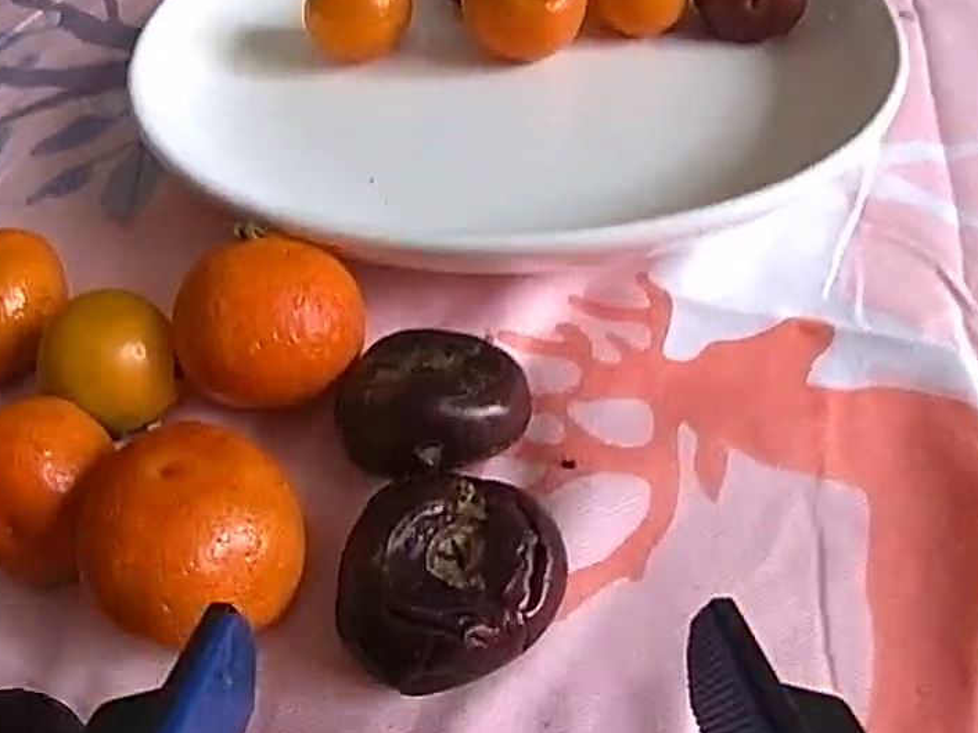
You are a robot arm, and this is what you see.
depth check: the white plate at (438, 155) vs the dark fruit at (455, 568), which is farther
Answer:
The white plate
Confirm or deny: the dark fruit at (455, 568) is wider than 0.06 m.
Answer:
No
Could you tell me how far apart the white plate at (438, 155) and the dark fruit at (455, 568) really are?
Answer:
0.139 m
